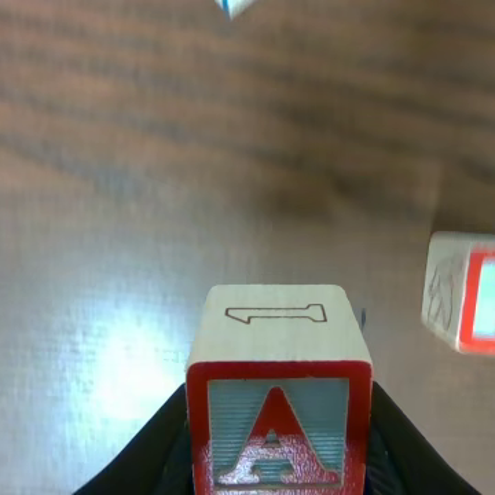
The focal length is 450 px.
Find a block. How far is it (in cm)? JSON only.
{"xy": [279, 366], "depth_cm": 7.3}
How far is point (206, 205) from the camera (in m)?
0.147
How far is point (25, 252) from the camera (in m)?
0.147
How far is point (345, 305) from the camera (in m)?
0.091
